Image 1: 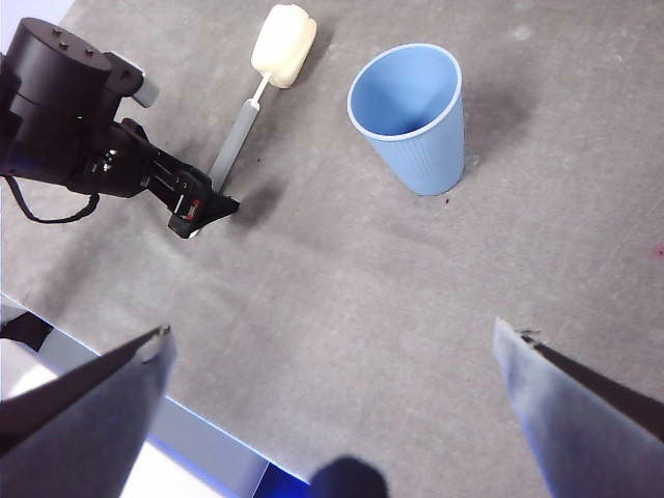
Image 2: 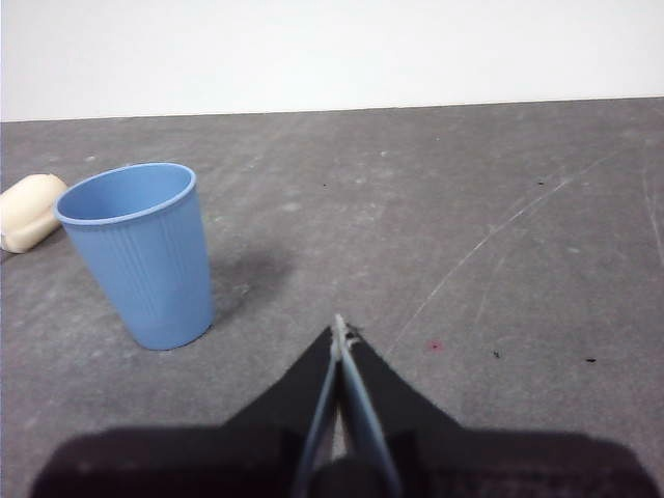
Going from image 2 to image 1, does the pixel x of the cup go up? yes
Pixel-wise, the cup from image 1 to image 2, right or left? left
